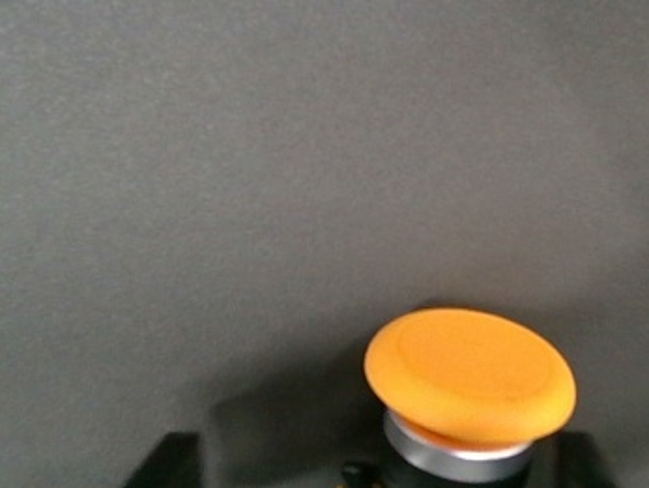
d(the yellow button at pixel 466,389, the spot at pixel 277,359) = 45 mm
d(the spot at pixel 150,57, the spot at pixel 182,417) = 76 mm
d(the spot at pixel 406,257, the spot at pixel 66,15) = 79 mm
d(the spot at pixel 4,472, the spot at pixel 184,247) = 67 mm
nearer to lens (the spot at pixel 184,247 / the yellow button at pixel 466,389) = The yellow button at pixel 466,389
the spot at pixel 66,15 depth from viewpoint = 138 mm
